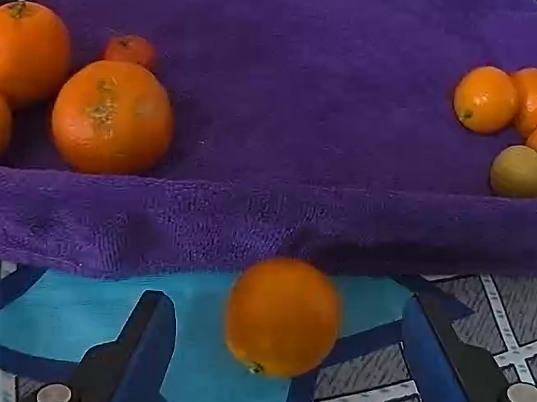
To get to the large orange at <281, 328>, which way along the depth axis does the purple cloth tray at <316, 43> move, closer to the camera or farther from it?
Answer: Closer.
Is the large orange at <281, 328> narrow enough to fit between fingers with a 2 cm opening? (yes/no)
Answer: No.
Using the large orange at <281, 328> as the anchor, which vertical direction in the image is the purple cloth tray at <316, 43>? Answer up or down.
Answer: Up.
